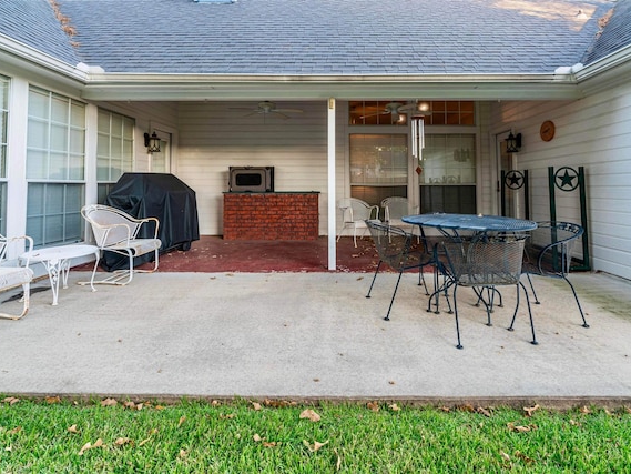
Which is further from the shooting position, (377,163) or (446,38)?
(377,163)

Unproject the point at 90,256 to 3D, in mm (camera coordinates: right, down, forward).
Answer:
(-3375, 298, 5302)

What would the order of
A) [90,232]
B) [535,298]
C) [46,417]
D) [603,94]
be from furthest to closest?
[90,232], [603,94], [535,298], [46,417]

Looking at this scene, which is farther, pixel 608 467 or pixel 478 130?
pixel 478 130

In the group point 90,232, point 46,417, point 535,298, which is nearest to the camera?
point 46,417

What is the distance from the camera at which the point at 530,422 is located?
1671mm

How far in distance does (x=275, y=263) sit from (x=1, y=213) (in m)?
3.27

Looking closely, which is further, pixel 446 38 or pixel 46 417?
pixel 446 38

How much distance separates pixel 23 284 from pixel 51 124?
2.66 m

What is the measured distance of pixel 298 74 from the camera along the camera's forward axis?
4.64 meters

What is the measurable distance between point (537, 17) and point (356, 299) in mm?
7054

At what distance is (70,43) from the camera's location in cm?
547

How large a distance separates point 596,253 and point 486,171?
3551 mm

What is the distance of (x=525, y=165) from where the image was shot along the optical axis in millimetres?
6348

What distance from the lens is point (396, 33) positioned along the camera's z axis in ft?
20.7

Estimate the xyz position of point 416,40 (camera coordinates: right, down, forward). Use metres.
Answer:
(1.74, -3.37, 5.98)

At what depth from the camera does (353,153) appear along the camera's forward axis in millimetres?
8042

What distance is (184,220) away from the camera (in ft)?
20.3

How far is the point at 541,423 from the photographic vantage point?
5.44ft

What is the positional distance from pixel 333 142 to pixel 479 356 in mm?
3462

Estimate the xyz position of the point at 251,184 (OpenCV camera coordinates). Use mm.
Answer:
(-1443, -1178, 7905)

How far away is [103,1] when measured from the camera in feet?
25.7

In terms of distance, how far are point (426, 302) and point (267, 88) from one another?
3.47 m
